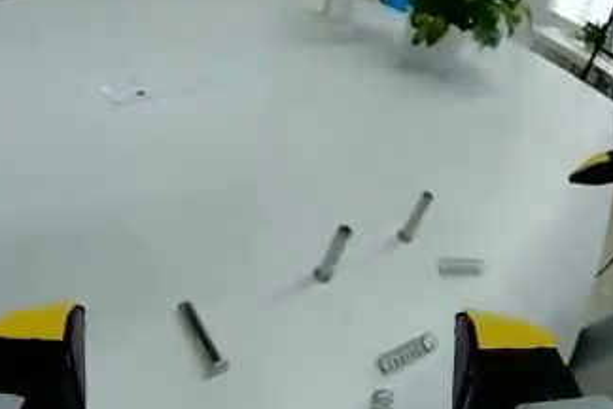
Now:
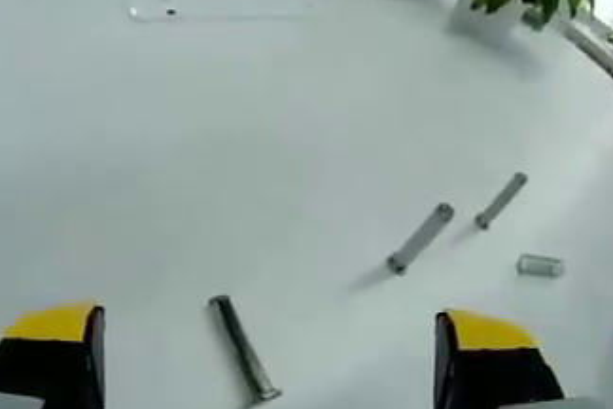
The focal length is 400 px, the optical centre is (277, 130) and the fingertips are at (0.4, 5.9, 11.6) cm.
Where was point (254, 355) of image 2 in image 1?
[211, 338]
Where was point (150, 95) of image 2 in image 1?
[128, 163]
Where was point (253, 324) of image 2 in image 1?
[210, 319]
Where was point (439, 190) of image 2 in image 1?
[367, 213]
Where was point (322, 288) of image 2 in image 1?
[263, 293]
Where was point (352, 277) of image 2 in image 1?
[291, 281]
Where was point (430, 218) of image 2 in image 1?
[336, 237]
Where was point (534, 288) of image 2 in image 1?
[458, 286]
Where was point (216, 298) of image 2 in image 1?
[182, 303]
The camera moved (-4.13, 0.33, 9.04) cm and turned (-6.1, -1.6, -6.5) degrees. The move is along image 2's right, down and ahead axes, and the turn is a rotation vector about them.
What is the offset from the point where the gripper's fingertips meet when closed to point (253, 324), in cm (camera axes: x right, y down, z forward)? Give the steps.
Match in image 1: (210, 319)
Lens distortion: too large to triangulate
Depth by eye ~ 18.7 cm
Right of the camera ~ -1.3 cm
Down from the camera ~ 9.9 cm
From the fingertips = (right, down, depth) - fingertips = (-1.3, 9.9, 18.7) - (0.4, 5.9, 11.6) = (-1.7, 4.0, 7.1) cm
If I closed now, would that point be between the fingertips? no
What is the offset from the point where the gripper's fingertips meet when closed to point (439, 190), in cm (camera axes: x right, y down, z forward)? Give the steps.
Match in image 1: (367, 213)
Lens distortion: too large to triangulate
Depth by eye ~ 31.8 cm
Right of the camera ~ 13.8 cm
Down from the camera ~ 5.1 cm
From the fingertips = (right, down, depth) - fingertips = (13.8, 5.1, 31.8) - (0.4, 5.9, 11.6) = (13.4, -0.8, 20.2) cm
If I closed now, would that point be between the fingertips? no
